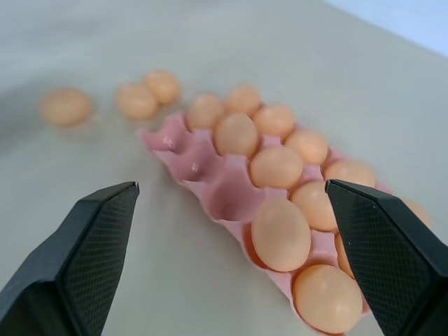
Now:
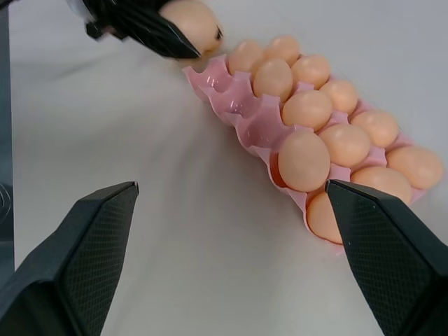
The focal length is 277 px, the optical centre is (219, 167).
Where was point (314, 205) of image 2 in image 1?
[300, 288]
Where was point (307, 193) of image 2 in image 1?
[290, 273]
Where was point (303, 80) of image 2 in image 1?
[268, 132]
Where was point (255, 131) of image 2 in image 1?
[223, 197]
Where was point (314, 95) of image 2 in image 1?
[283, 151]
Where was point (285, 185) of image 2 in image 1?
[264, 265]
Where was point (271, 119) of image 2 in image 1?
[239, 181]
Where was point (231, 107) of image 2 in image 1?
[193, 170]
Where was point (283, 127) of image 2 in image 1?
[253, 189]
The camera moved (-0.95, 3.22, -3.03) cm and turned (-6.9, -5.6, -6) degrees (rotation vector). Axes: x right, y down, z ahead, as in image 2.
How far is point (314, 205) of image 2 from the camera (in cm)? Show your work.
Match in image 1: (300, 288)
Lens distortion: small
Without the rotation = (300, 288) rotated by (6.9, 5.6, 6) degrees = (314, 262)
Disparity in y = 262 - 205 = 57 px
Pixels from centre = 262 - 167 = 95 px
Depth = (focal length * move down - pixels from centre * move ahead) / disparity = (277 * 3.22 - 95 * (-3.03)) / 57 = (891.94 - (-287.85)) / 57 = 1179.79 / 57 = 20.7 cm
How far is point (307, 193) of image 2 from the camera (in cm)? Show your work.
Match in image 1: (290, 273)
Lens distortion: small
Without the rotation = (290, 273) rotated by (6.9, 5.6, 6) degrees = (306, 247)
Disparity in y = 247 - 193 = 54 px
Pixels from centre = 247 - 167 = 80 px
Depth = (focal length * move down - pixels from centre * move ahead) / disparity = (277 * 3.22 - 80 * (-3.03)) / 54 = (891.94 - (-242.4)) / 54 = 1134.34 / 54 = 21.0 cm
